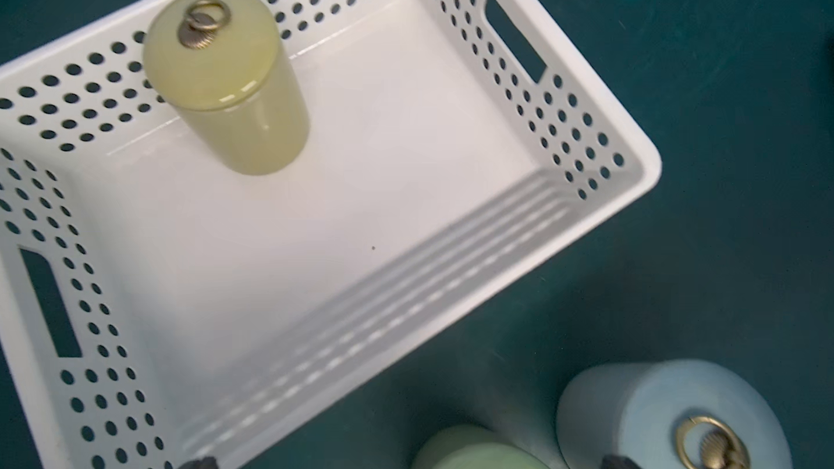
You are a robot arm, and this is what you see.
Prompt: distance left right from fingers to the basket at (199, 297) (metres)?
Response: Left: 0.148 metres

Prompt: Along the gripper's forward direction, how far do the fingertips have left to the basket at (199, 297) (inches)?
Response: About 6.4 inches

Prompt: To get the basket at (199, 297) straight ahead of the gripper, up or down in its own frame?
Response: Down

